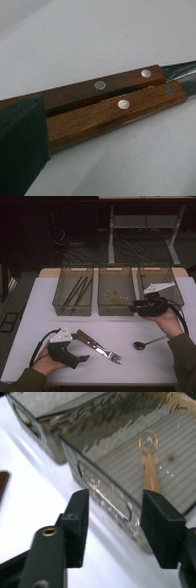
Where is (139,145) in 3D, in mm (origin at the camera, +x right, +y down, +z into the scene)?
(21, 24, 131)

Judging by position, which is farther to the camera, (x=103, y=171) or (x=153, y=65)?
(x=153, y=65)

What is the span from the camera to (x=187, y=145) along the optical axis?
13.0 centimetres

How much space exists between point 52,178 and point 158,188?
4.8 cm

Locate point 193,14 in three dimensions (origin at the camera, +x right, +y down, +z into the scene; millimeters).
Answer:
(74, -66, 192)

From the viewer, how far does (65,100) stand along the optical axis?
0.136 metres

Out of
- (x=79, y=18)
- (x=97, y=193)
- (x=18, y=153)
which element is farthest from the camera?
(x=79, y=18)

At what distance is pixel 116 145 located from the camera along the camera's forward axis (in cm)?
13.2

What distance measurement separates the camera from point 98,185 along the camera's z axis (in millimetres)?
121

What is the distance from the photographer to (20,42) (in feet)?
0.576

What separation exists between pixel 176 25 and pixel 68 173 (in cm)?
12.8

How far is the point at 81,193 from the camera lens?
11.9 cm

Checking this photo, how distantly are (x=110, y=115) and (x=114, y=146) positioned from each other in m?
0.016

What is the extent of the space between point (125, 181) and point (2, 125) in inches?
2.73

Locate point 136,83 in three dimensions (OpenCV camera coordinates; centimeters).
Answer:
(2.1, -0.8, 14.0)

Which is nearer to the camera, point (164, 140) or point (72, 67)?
point (164, 140)

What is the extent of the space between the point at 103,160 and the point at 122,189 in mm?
16

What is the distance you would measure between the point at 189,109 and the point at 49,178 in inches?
3.17

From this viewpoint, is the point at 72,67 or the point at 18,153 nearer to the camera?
the point at 18,153

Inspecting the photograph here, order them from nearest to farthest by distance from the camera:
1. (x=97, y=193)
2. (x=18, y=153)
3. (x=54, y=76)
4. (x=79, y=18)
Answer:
(x=18, y=153) → (x=97, y=193) → (x=54, y=76) → (x=79, y=18)

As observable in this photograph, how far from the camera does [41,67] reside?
0.163m

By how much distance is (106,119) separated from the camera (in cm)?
12.7

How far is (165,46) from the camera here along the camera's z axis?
0.172 metres
